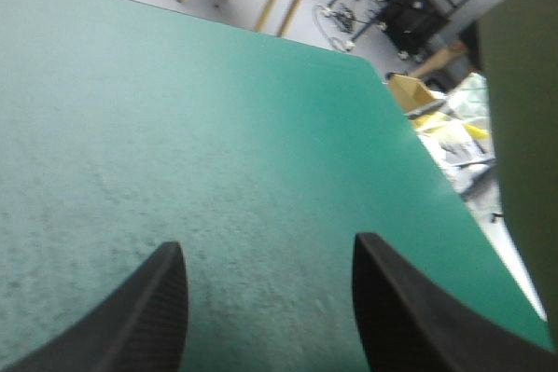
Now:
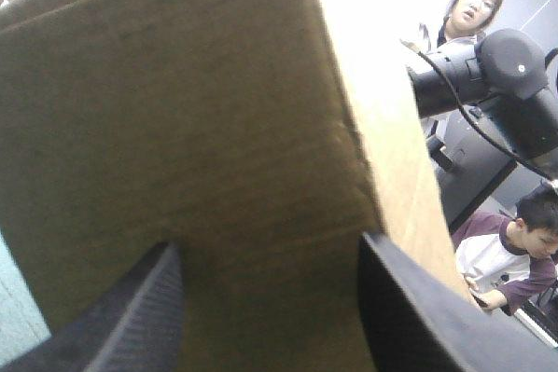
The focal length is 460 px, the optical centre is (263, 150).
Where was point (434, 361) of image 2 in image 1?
on the gripper
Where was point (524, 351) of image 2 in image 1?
on the gripper
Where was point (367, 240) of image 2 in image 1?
on the gripper
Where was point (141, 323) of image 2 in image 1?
on the gripper
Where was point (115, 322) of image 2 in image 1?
on the gripper
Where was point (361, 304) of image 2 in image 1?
on the gripper
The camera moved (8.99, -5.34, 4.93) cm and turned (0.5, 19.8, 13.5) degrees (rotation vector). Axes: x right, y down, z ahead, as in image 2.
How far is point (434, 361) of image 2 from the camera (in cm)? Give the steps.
In image 1: it moves with the camera, so can't triangulate
Depth ≈ 7.1 cm
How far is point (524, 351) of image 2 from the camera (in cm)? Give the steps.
In image 1: it moves with the camera, so can't triangulate
Depth ≈ 6.6 cm
